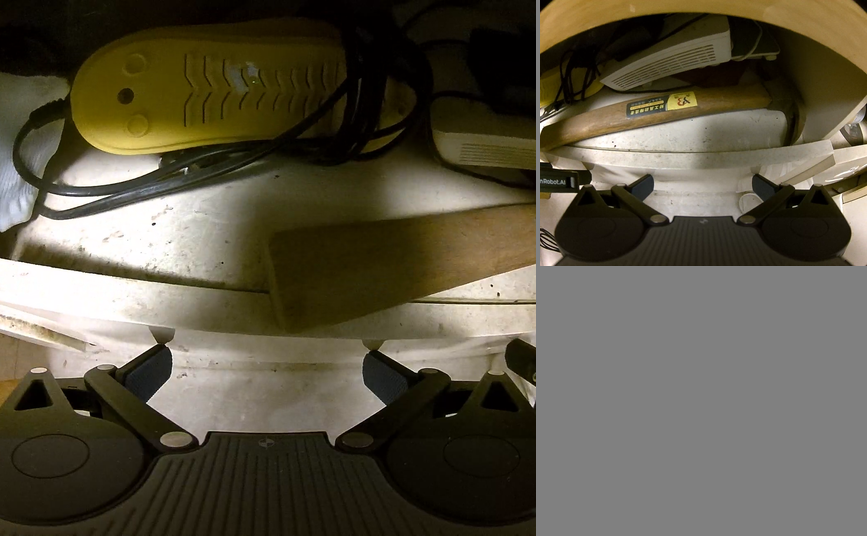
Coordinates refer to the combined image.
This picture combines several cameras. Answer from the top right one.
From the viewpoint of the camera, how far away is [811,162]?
0.124 meters

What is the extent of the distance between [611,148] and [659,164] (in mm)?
70

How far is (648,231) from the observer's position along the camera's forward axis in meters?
0.047

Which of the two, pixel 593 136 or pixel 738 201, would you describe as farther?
pixel 738 201

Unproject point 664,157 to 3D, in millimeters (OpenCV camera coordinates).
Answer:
(-30, 16, 118)

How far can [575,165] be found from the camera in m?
0.124

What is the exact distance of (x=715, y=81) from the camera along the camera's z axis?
171 mm

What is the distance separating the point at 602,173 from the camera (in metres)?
0.138

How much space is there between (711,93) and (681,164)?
0.078 m

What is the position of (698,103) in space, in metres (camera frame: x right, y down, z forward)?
(-0.004, -0.033, 0.144)

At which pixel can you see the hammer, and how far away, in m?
[683, 115], 0.145 m

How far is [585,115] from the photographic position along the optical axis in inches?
5.48

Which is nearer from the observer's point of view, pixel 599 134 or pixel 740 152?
pixel 740 152

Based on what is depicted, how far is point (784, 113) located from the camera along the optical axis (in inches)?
6.21

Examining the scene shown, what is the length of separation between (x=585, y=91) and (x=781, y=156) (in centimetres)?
24.3

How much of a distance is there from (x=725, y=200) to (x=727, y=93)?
0.149m

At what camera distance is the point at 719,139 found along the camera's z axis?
14.7cm

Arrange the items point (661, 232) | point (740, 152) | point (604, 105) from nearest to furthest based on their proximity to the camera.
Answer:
point (661, 232), point (740, 152), point (604, 105)
